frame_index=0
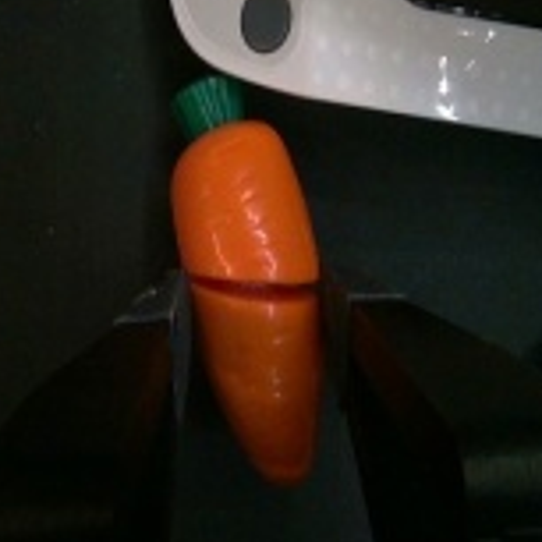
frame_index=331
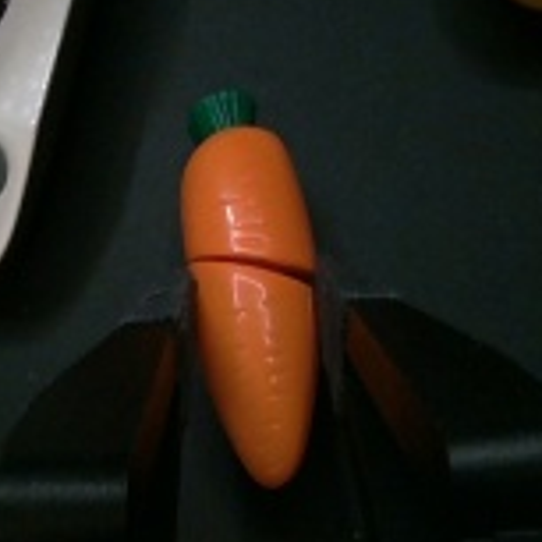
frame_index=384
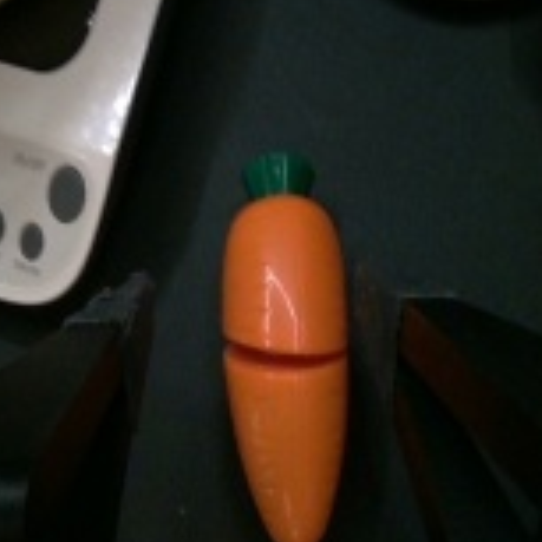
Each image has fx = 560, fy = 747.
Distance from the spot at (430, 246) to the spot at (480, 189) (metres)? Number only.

0.022

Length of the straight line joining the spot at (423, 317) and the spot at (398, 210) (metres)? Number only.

0.085

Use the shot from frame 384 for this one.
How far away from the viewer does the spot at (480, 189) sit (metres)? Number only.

0.188

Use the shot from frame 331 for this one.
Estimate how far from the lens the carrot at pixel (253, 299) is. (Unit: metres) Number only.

0.131

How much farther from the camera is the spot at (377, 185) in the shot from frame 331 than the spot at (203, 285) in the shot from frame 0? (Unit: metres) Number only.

0.034

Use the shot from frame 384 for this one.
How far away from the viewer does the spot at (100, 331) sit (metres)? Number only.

0.108

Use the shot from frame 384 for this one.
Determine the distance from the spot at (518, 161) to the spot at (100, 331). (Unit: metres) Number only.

0.145

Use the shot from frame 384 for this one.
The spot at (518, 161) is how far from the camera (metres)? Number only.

0.188

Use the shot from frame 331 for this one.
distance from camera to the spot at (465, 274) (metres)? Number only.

0.163

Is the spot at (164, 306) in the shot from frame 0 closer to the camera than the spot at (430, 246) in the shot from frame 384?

yep

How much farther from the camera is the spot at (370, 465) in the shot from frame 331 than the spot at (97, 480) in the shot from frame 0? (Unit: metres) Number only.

0.044

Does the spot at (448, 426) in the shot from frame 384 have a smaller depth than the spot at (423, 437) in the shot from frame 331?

nope

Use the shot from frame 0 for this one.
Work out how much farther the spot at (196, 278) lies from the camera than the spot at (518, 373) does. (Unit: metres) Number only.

0.048

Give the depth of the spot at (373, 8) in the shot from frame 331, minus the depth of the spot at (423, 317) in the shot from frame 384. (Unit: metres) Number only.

0.070

